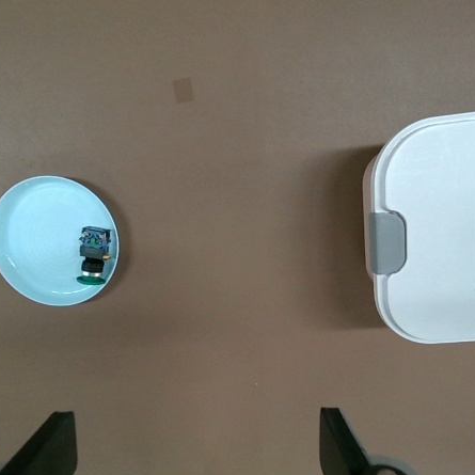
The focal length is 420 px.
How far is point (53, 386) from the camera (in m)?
0.648
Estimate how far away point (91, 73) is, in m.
0.543
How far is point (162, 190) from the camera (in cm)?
57.4
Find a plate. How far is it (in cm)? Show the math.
Position in the image: (38, 218)
Edge pixels: (5, 192), (101, 288)
Size in pixels = √((101 − 5)² + (288 − 192)²) = 136 px
True size ≈ 18.6 cm
Depth = focal length × true size / size in pixels = 420 × 18.6 / 136 = 57.4 cm
